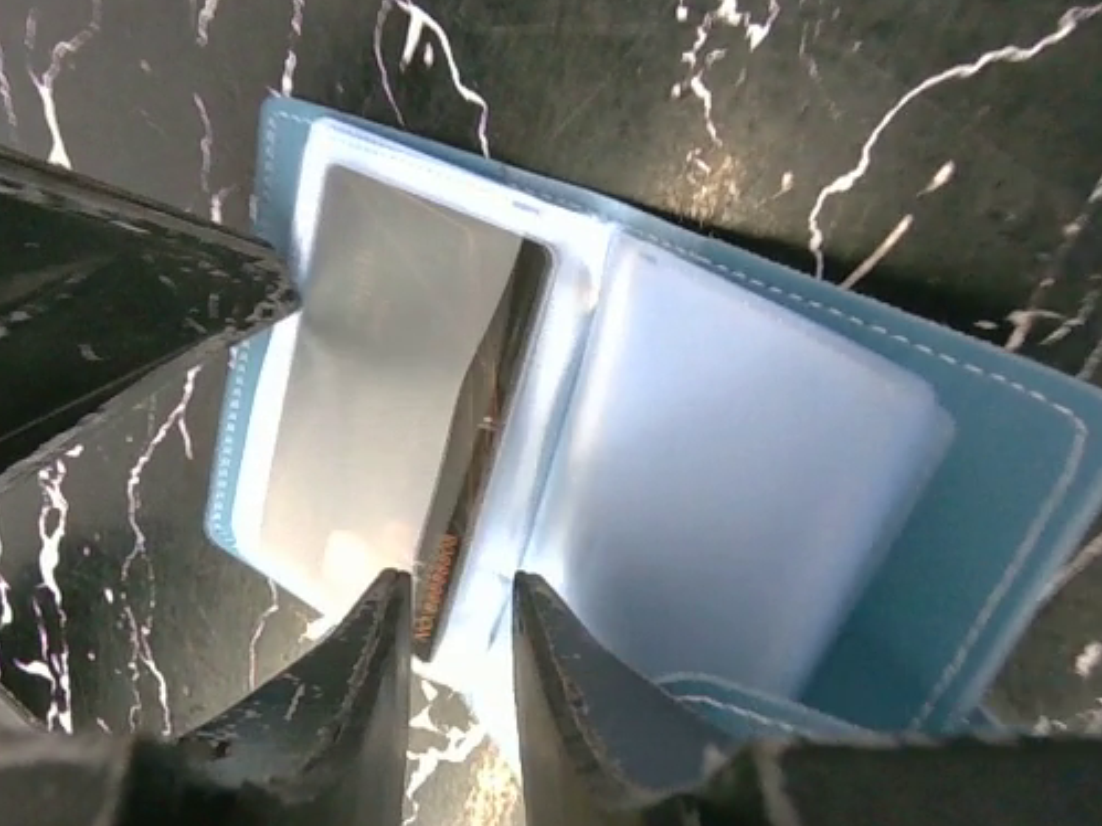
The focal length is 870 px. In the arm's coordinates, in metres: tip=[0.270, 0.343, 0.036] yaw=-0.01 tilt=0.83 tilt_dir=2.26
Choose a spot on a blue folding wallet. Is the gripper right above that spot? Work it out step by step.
Blue folding wallet: at (1036, 445)
Where the gripper would land: (511, 573)
Error right in the image ≈ 0.079 m
Error up in the image ≈ 0.033 m
Image right, in the arm's axes = (cos(yaw), sin(yaw)) = (cos(-0.01), sin(-0.01)) = (1.000, -0.010)
Image up, in the arm's axes = (-sin(yaw), cos(yaw)) = (0.010, 1.000)
Move = error right · image right + error up · image up = 0.079 · (1.000, -0.010) + 0.033 · (0.010, 1.000) = (0.079, 0.032) m
New position = tip + move = (0.270, 0.343) + (0.079, 0.032) = (0.349, 0.375) m
Distance to move = √(0.079² + 0.032²) = 0.085 m
Lined up (within 0.02 m)? 0.085 ≥ 0.02, so no
